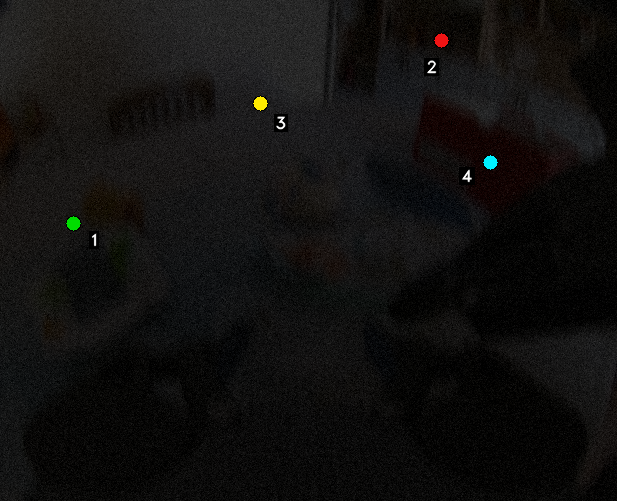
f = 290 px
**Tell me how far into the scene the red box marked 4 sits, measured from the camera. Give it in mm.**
291 mm

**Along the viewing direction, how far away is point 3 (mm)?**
1201 mm

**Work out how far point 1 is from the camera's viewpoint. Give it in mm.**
259 mm

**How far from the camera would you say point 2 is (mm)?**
1819 mm

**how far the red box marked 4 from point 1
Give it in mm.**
516 mm

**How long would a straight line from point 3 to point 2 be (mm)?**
1972 mm

